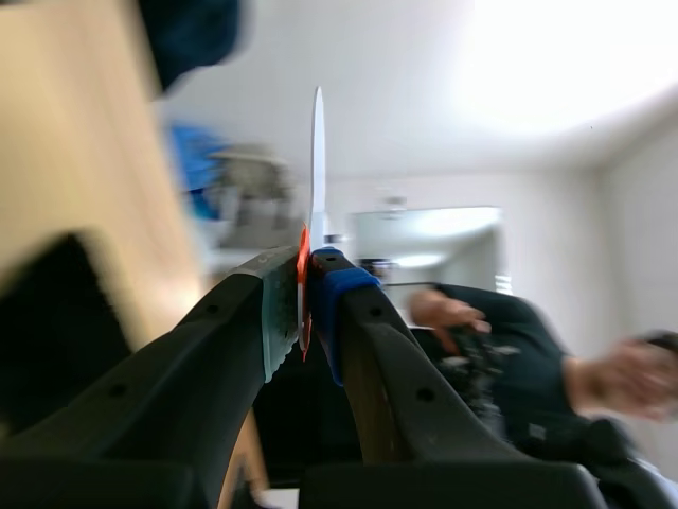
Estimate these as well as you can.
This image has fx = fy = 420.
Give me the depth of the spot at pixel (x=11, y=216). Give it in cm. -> It's roughly 15.1 cm from the lens.
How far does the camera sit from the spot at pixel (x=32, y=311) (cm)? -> Approximately 14.6 cm.
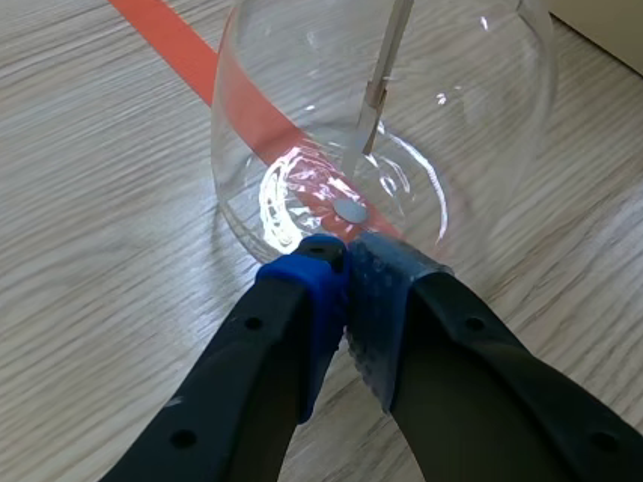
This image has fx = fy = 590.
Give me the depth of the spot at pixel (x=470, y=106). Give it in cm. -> It's roughly 14.3 cm from the lens.
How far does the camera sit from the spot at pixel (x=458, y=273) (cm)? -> Approximately 20.0 cm.
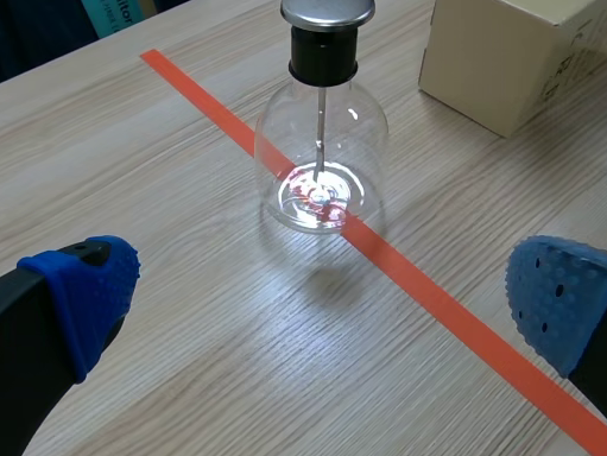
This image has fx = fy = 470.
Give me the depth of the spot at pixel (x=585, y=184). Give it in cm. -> It's roughly 36.3 cm from the lens.
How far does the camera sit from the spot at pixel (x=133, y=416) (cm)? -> Approximately 26.7 cm.
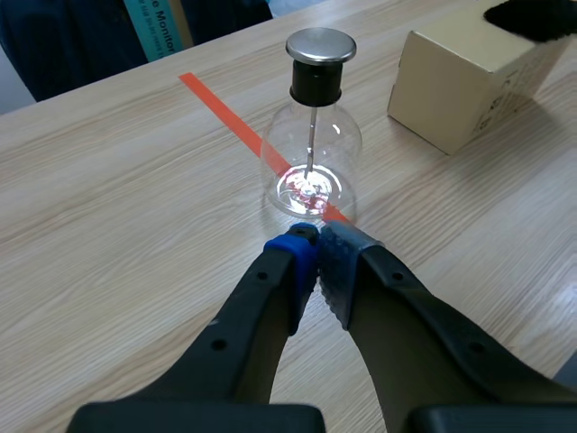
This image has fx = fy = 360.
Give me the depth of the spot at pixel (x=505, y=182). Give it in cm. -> It's roughly 36.9 cm from the lens.
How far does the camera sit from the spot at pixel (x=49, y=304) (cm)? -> Approximately 29.5 cm.
